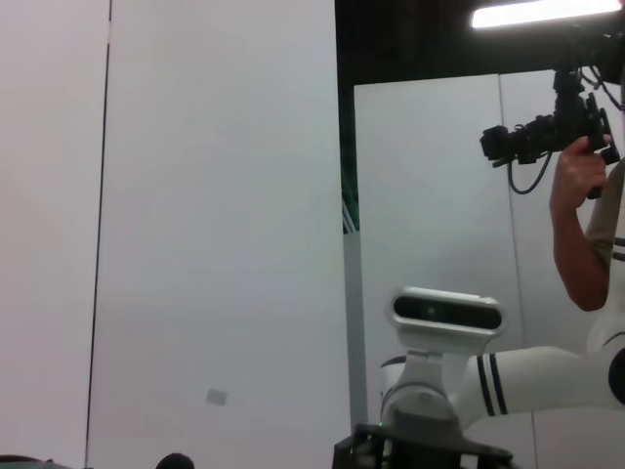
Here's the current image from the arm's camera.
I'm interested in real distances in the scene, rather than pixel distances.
1. Tell me the distance between the point at (534, 216) and the point at (30, 306). Tell me briefly.
I'd say 49.5 in.
2. Does the camera see the point at (30, 306) at a greater distance than the point at (332, 304)? Yes or no?
No
3. camera to the point at (263, 88) distance pls
Tell me briefly.
The depth is 40.3 in.
4. quick q: the point at (534, 216) farther from cam than the point at (295, 294)? Yes or no?
Yes
5. I'd like the distance from the camera to the point at (328, 444). Tell me briefly.
Roughly 36.4 in from the viewpoint.
6. Depth to the point at (77, 278), please. Tell me briefly.
Roughly 36.3 in.
